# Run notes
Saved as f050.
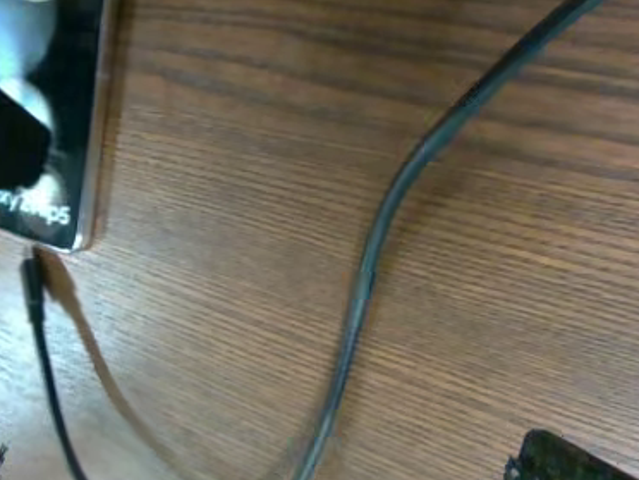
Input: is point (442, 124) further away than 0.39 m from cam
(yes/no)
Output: no
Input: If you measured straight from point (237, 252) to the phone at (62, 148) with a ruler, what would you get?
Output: approximately 0.079 m
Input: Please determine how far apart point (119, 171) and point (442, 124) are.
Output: approximately 0.113 m
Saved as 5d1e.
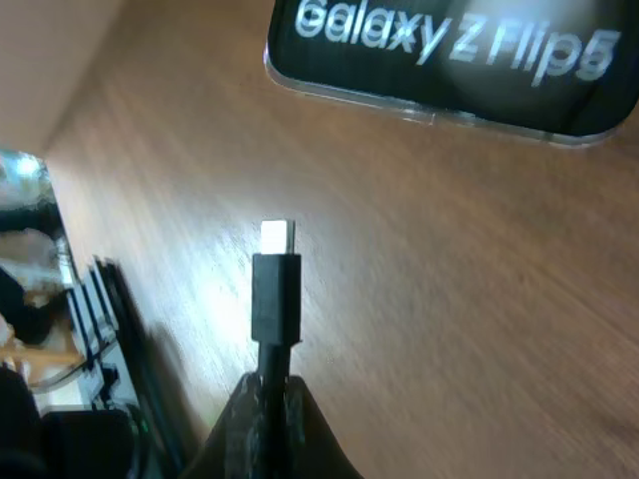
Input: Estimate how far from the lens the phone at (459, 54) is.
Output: approximately 0.086 m
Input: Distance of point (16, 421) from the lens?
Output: approximately 0.237 m
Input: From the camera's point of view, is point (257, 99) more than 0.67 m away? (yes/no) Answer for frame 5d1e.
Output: no
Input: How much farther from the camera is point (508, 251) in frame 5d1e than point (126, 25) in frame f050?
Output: 0.029 m
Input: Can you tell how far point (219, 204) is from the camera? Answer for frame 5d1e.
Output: approximately 0.356 m
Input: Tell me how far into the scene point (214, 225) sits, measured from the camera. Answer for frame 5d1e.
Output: approximately 0.352 m
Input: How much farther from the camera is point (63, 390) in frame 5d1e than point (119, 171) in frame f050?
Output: 0.176 m
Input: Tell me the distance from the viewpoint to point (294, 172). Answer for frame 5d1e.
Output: approximately 0.315 m
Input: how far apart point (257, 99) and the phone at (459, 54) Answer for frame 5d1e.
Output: approximately 0.298 m
